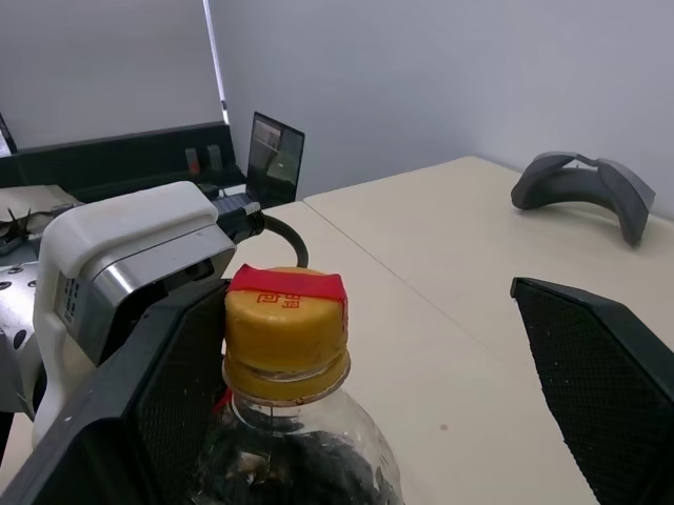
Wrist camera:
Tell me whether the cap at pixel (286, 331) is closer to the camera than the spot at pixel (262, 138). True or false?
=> true
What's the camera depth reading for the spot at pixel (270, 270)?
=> roughly 4in
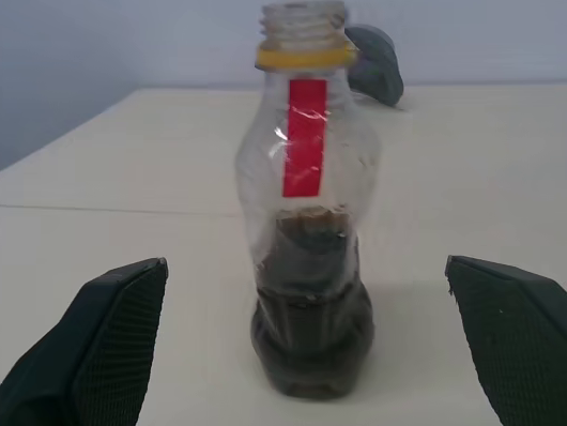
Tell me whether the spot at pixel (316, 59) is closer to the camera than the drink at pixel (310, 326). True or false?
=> true
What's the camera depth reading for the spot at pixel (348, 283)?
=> roughly 6in
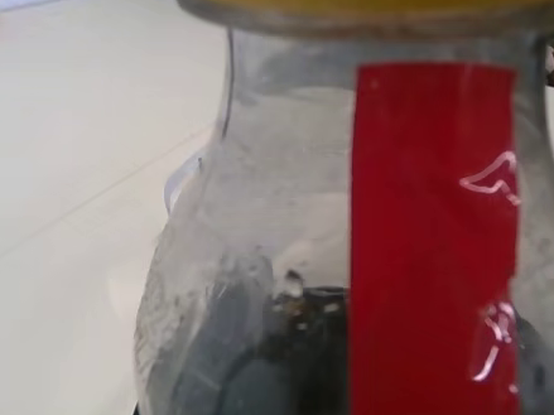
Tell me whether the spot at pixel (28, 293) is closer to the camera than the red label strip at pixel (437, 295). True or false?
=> false
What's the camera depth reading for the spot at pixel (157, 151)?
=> roughly 15in
